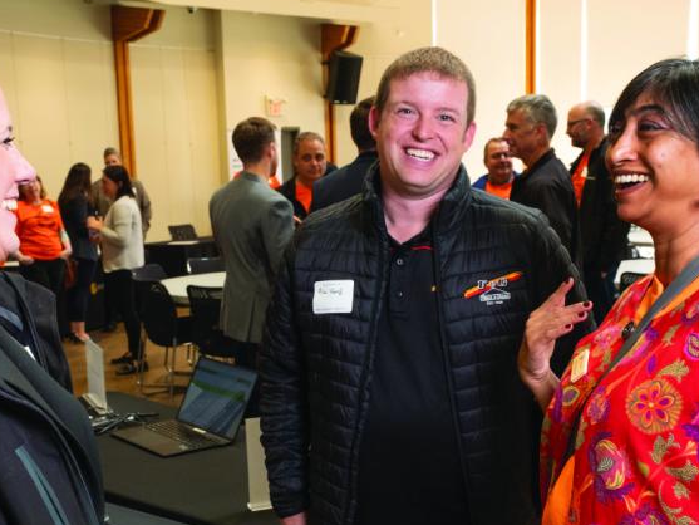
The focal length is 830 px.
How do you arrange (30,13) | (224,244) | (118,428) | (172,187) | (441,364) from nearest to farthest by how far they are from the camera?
1. (441,364)
2. (118,428)
3. (224,244)
4. (30,13)
5. (172,187)

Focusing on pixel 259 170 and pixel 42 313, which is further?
pixel 259 170

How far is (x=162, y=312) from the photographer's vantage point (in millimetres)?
5611

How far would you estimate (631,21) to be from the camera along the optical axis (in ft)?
43.9

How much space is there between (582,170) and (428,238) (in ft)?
14.8

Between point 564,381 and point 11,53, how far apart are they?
28.3ft

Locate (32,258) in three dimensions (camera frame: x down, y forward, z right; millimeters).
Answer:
(-41, 6970, -2733)

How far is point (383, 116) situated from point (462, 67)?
20cm

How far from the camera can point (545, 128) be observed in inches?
178

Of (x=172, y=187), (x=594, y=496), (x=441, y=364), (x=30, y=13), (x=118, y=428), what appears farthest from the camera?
(x=172, y=187)

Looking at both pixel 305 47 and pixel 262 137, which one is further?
pixel 305 47

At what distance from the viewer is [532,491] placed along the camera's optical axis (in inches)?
75.7

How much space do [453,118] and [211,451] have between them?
131 cm

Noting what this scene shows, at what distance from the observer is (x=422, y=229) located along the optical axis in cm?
179

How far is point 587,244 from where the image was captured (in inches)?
196

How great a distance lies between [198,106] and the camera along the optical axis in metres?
10.9

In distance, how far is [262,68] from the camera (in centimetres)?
1134

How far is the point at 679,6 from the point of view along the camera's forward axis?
13376 millimetres

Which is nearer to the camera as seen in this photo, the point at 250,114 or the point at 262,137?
the point at 262,137

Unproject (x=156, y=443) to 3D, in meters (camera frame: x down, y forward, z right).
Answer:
(0.57, 2.56, -0.61)

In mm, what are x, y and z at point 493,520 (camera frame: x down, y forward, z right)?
(525, 1697, 292)

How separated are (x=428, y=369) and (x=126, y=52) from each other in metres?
9.13

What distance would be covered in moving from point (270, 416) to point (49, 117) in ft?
26.7
